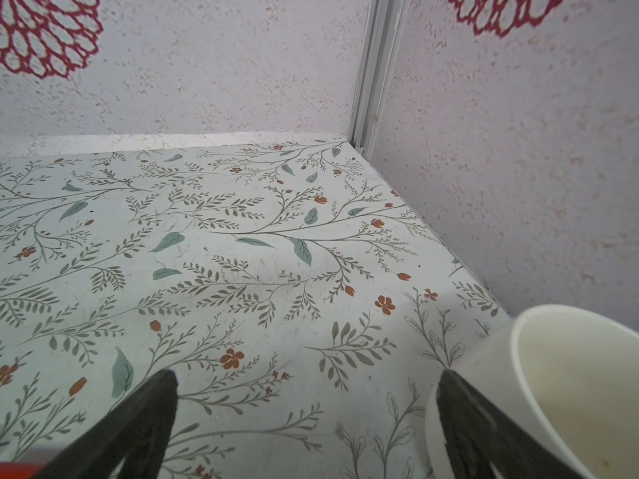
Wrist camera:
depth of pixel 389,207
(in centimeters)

33

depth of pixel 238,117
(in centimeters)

44

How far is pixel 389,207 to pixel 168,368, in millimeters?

271

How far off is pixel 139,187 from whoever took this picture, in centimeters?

31

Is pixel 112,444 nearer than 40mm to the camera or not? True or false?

false

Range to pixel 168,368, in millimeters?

175

